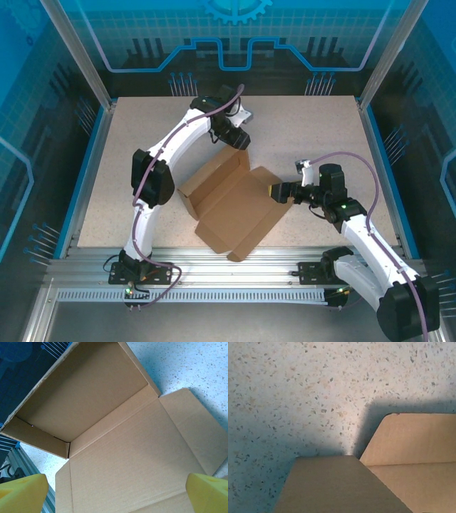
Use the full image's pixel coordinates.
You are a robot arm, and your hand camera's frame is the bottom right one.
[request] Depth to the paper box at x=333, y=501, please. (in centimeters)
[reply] 10.2 cm
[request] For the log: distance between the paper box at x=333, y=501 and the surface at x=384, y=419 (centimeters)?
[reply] 14.9 cm
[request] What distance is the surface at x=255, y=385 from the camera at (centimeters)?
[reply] 21.9 cm
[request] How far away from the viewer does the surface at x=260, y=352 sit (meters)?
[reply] 0.220 m
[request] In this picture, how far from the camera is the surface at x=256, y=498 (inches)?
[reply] 8.7 in
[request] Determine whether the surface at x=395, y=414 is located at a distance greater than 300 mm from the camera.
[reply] no
